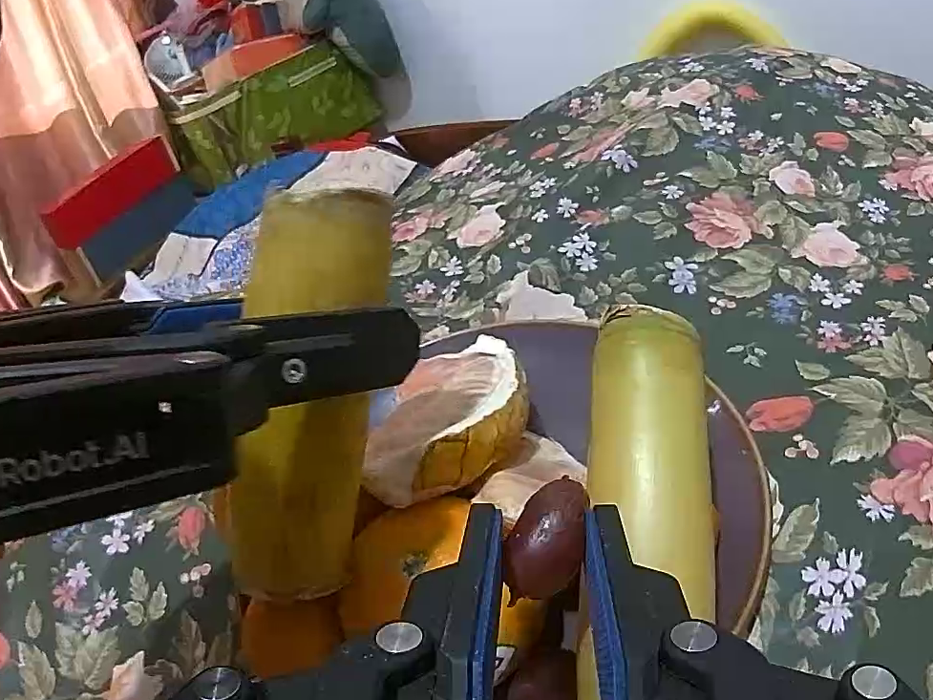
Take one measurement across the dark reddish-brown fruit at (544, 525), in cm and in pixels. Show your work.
Actual size: about 2.5 cm
Endpoints: (540, 599), (547, 484)
Apparent size = sqrt((547 - 540)^2 + (599 - 484)^2) = 115 px
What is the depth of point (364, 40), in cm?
136.6
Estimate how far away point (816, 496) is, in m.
0.190
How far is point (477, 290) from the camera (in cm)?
35.5
